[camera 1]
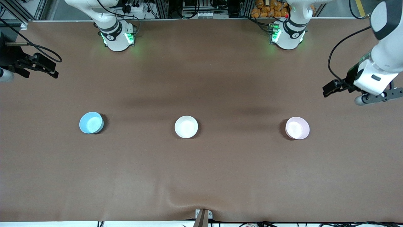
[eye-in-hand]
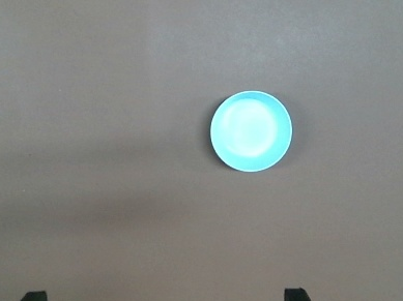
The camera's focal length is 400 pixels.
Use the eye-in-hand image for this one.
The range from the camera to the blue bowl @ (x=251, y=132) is 0.63 m.
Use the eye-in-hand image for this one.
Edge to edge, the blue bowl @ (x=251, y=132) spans 0.12 m.
